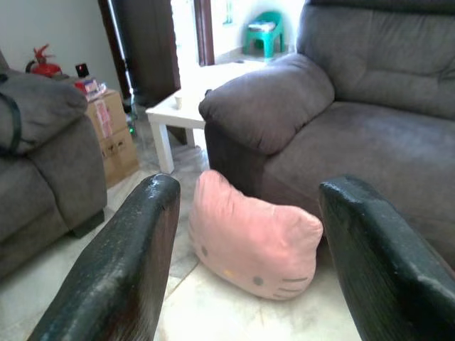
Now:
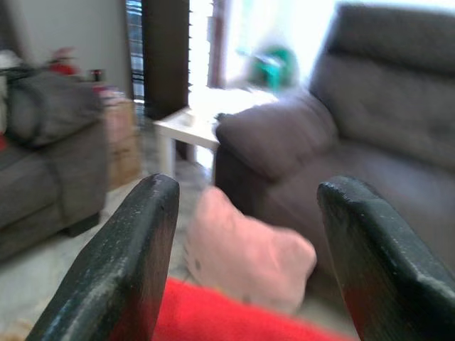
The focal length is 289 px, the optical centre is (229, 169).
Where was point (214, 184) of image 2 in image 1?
[210, 167]
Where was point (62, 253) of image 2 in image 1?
[71, 255]
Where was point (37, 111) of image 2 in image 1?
[14, 117]
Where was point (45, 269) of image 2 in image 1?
[56, 273]
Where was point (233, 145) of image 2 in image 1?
[221, 124]
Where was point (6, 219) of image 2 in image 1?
[5, 230]
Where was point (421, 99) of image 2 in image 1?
[424, 43]
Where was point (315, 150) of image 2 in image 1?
[312, 117]
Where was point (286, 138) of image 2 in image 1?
[278, 108]
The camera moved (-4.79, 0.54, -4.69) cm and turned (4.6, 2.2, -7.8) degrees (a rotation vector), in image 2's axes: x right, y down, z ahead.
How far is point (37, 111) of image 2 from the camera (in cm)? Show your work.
Same point in image 1: (14, 117)
Lens distortion: small
With the camera's turn undone = (14, 117) rotated by (-4.6, -2.2, 7.8) degrees = (8, 110)
Disparity in x = 8 - 37 = -29 px
Pixels from centre = 8 - 229 = -221 px
Depth = (focal length * move right - pixels from centre * move ahead) / disparity = (289 * (-4.79) - (-221) * (-4.69)) / (-29) = (-1384.31 - 1036.49) / (-29) = -2420.8 / (-29) = 83.5 cm
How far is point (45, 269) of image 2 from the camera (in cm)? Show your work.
Same point in image 1: (56, 273)
Lens distortion: small
With the camera's turn undone = (56, 273) rotated by (-4.6, -2.2, 7.8) degrees = (20, 276)
Disparity in x = 20 - 45 = -25 px
Pixels from centre = 20 - 229 = -209 px
Depth = (focal length * move right - pixels from centre * move ahead) / disparity = (289 * (-4.79) - (-209) * (-4.69)) / (-25) = (-1384.31 - 980.21) / (-25) = -2364.52 / (-25) = 94.6 cm
